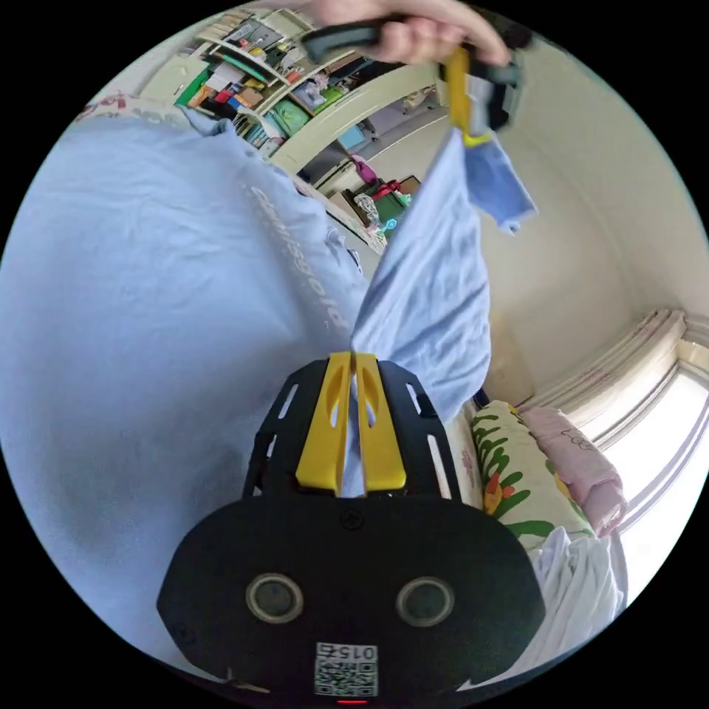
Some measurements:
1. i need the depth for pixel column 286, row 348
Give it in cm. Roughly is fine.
roughly 21 centimetres
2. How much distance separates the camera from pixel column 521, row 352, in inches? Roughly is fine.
roughly 80 inches
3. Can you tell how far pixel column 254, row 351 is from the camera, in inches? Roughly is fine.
roughly 7 inches
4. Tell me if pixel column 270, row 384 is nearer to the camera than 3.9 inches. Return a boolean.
false
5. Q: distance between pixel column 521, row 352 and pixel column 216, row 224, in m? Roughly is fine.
roughly 2.83 metres
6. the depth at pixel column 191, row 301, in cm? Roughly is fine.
roughly 14 centimetres
